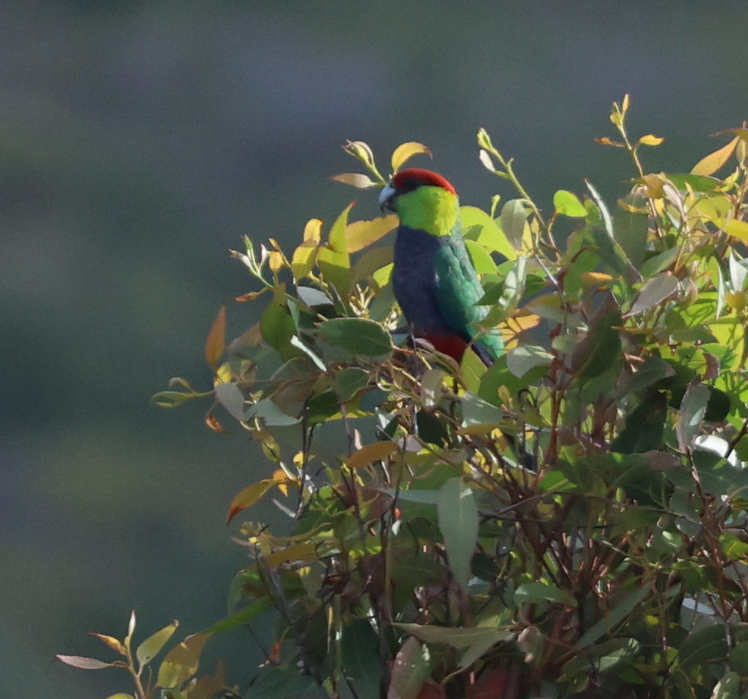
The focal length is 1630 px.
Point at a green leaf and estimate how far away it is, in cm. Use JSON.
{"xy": [458, 527], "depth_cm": 114.1}
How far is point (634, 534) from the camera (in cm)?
122.3
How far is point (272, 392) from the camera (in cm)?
125.5
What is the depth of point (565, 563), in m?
1.223
